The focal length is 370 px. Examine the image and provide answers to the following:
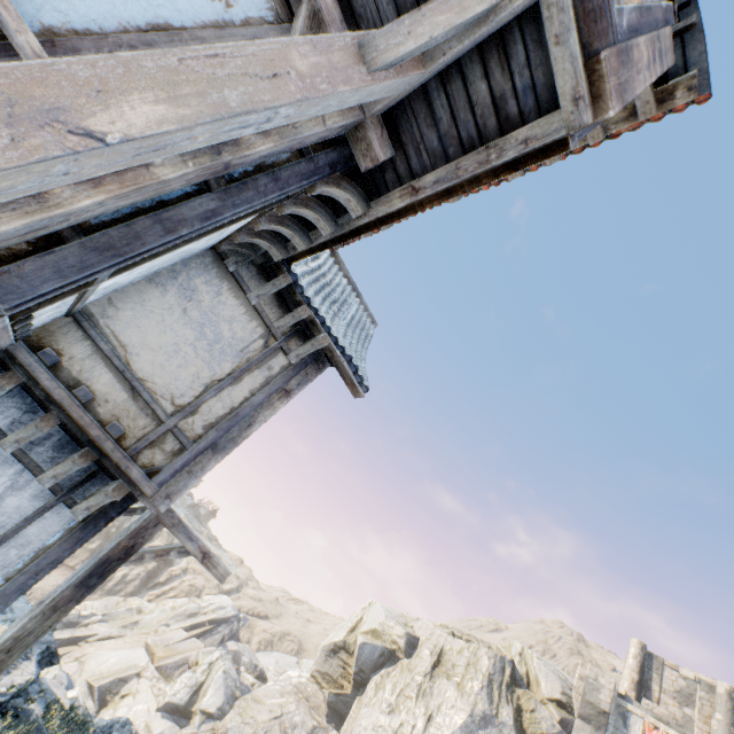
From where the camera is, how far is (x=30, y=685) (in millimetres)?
7504

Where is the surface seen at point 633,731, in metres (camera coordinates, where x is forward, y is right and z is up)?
(20.75, 15.08, -20.59)

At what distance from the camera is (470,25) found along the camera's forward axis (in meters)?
2.16

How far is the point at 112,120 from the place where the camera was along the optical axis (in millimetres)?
1245

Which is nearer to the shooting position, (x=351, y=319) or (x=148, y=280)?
(x=148, y=280)

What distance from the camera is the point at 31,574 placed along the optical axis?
12.7ft

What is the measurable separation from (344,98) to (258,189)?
893 millimetres

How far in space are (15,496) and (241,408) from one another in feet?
7.91

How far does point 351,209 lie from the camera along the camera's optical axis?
3518 millimetres

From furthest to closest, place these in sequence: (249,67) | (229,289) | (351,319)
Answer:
1. (351,319)
2. (229,289)
3. (249,67)

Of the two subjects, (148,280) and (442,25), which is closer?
(442,25)

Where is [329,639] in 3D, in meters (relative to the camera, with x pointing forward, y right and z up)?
(33.62, -3.42, -24.96)

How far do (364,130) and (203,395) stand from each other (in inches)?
136

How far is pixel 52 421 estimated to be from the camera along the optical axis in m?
3.72

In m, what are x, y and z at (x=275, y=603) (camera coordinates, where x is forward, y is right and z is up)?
(64.38, -15.99, -41.54)

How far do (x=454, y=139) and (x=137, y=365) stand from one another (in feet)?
13.0

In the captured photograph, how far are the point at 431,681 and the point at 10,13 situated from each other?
1385 inches

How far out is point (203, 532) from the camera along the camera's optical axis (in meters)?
71.7

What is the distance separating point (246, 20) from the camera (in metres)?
2.62

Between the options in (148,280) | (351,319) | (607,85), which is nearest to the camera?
(607,85)

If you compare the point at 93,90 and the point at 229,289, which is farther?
the point at 229,289

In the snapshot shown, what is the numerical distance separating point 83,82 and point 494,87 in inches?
93.4

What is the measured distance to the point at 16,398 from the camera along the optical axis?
12.9 ft
